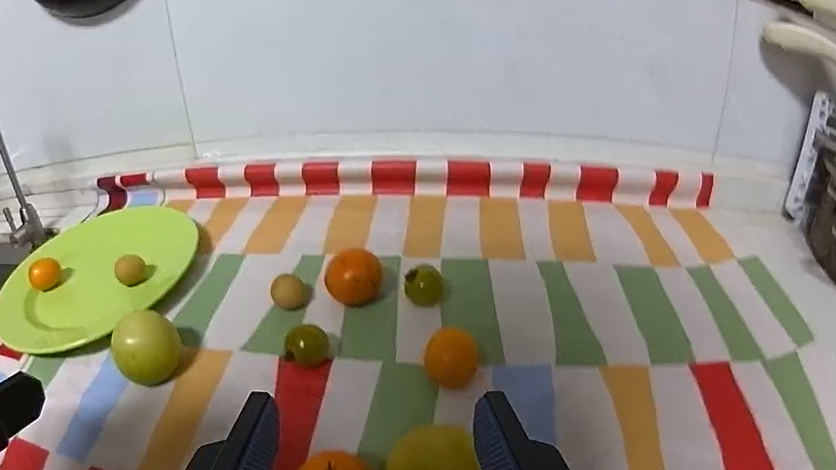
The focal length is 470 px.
Operator: Of the two sideways gaps around the lime-green plate at (81, 310), is the gap to the left border the larger one?
Robot: no
Operator: Swinging the camera left or right would put the lime-green plate at (81, 310) closer to the centre of view. Which is it?
Robot: left
